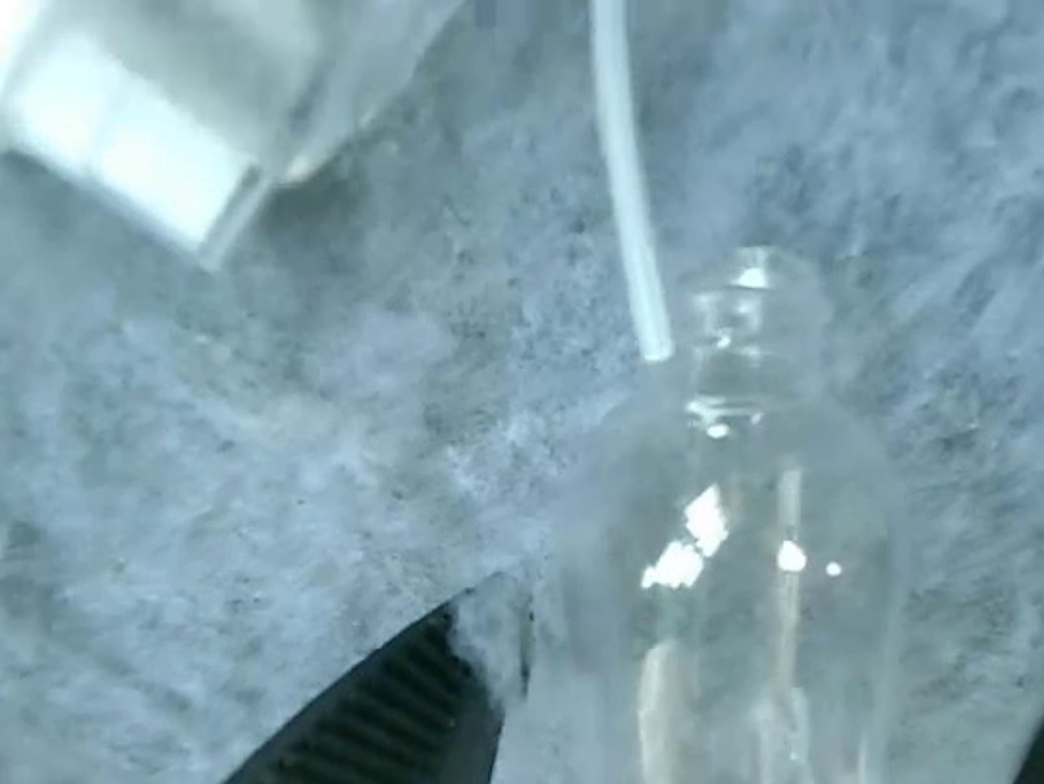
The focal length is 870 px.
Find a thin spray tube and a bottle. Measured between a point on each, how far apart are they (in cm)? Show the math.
Thin spray tube: at (612, 58), depth ≈ 9.8 cm
Bottle: at (732, 560), depth ≈ 12.2 cm
Offset across the image ≈ 6.2 cm
Depth offset = 12.2 - 9.8 = 2.4 cm
Distance = √(offset across the image² + depth offset²) = √(6.2² + 2.4²) = 6.6 cm
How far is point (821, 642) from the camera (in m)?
0.129
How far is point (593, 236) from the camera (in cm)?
10.7
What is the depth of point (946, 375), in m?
0.116
